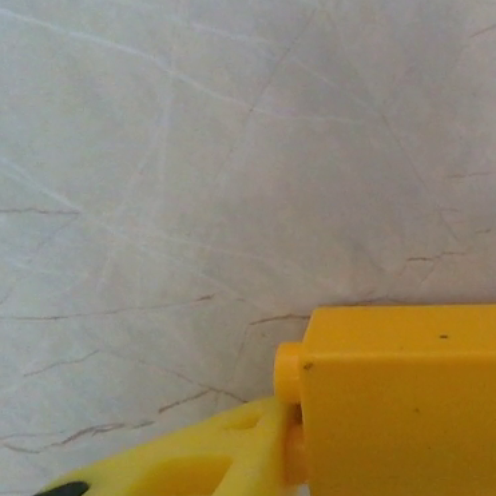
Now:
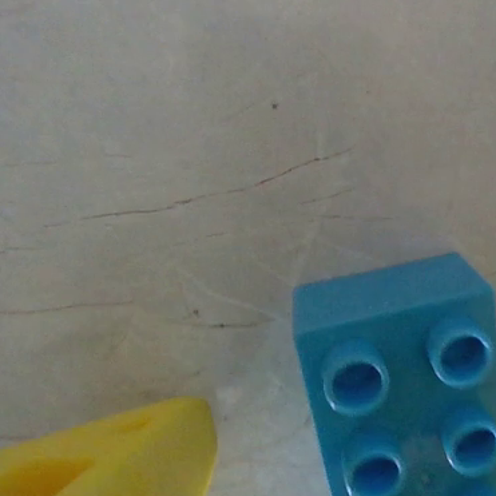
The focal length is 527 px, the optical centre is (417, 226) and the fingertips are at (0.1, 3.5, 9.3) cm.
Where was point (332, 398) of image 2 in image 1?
out of view
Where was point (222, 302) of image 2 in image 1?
out of view
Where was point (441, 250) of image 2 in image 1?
out of view
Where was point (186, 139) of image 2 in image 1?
out of view
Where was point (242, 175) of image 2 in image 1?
out of view
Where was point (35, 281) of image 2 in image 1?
[461, 283]
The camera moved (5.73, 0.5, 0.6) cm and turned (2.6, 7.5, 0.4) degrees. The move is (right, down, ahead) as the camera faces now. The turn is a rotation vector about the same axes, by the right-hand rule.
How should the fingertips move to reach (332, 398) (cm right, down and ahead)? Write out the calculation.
In image 1: out of view, so can't triangulate
Estimated depth ≈ 7.4 cm
Right of the camera = (x - centre x) * depth / focal length = (332 - 417) * 7.4 / 527 = -1.2 cm
Down from the camera = (y - centre y) * depth / focal length = (398 - 226) * 7.4 / 527 = 2.4 cm
From the fingertips = (right, down, depth) - fingertips = (-1.2, 2.4, 7.4) - (0.1, 3.5, 9.3) = (-1.3, -1.1, -1.9) cm
Between the fingers? maybe
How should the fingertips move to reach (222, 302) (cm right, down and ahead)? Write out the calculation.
In image 1: out of view, so can't triangulate
Estimated depth ≈ 9.1 cm
Right of the camera = (x - centre x) * depth / focal length = (222 - 417) * 9.1 / 527 = -3.4 cm
Down from the camera = (y - centre y) * depth / focal length = (302 - 226) * 9.1 / 527 = 1.3 cm
From the fingertips = (right, down, depth) - fingertips = (-3.4, 1.3, 9.1) - (0.1, 3.5, 9.3) = (-3.5, -2.2, -0.2) cm
Between the fingers? no
